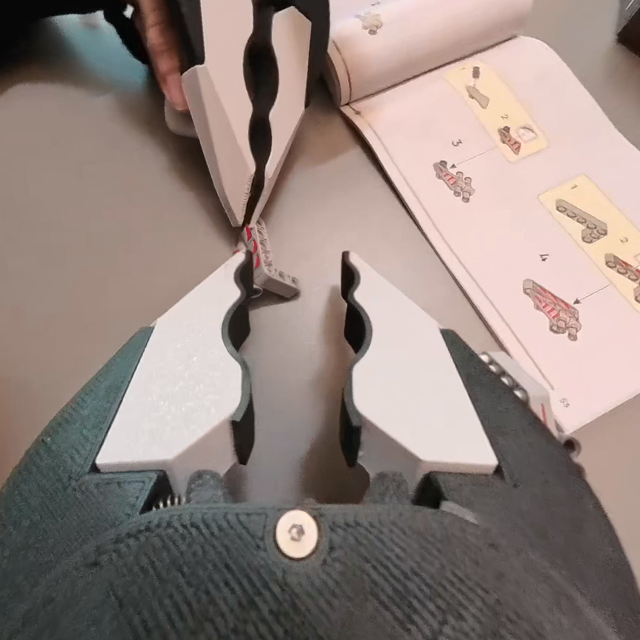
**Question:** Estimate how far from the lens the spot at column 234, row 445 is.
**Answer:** 0.074 metres.

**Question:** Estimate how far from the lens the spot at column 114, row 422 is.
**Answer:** 0.069 metres.

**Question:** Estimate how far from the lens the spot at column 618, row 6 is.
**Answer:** 0.225 metres.

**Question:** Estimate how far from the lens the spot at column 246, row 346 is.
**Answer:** 0.162 metres.

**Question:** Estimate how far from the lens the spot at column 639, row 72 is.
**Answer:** 0.211 metres.

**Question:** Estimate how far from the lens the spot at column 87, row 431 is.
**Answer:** 0.066 metres.

